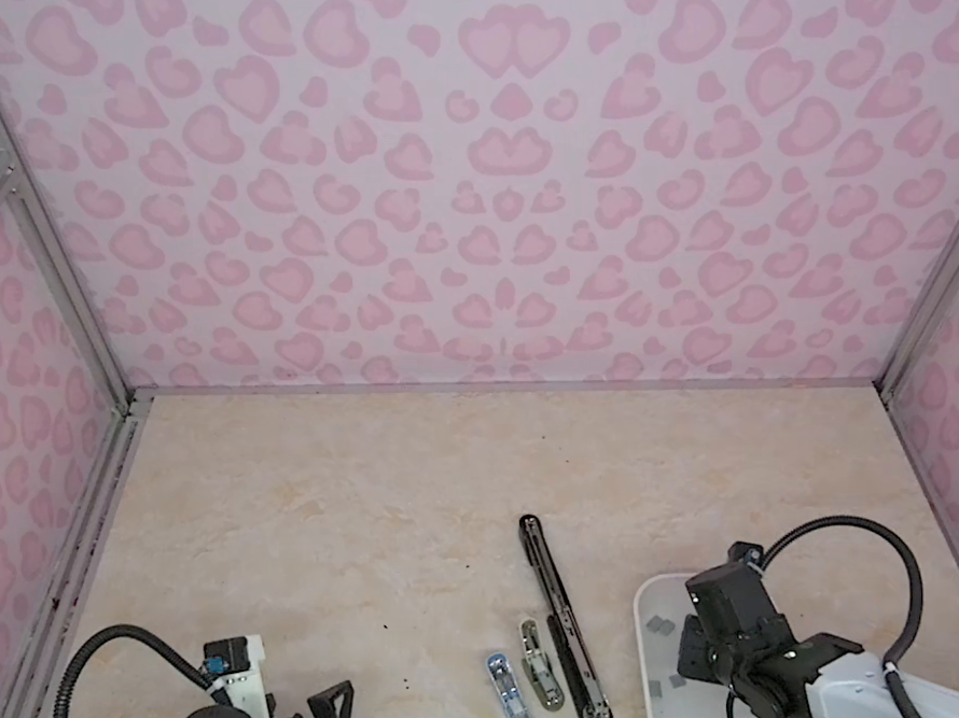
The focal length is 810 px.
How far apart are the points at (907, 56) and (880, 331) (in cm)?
41.1
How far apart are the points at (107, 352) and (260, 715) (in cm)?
70.6
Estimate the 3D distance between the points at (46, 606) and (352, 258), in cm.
61.2
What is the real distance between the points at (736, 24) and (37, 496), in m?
1.024
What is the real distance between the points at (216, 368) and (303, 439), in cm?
18.9
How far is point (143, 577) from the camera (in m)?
1.033
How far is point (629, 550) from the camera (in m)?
1.045
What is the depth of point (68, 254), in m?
1.077
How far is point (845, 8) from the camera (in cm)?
86.3
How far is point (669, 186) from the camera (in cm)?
102.1
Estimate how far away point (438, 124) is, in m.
0.958
